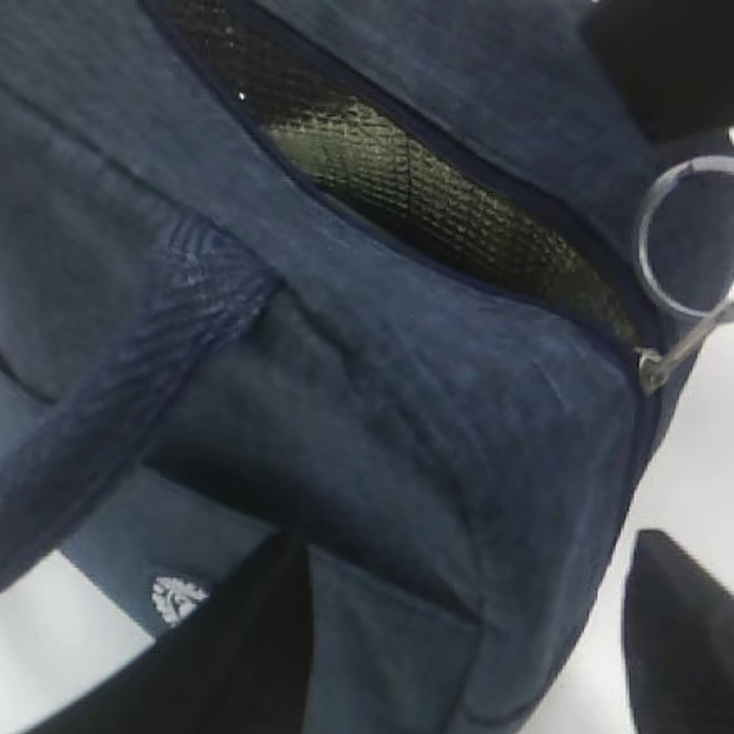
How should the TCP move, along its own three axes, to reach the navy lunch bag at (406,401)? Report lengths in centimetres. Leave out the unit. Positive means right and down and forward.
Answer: (-0.9, -2.9, 0.2)
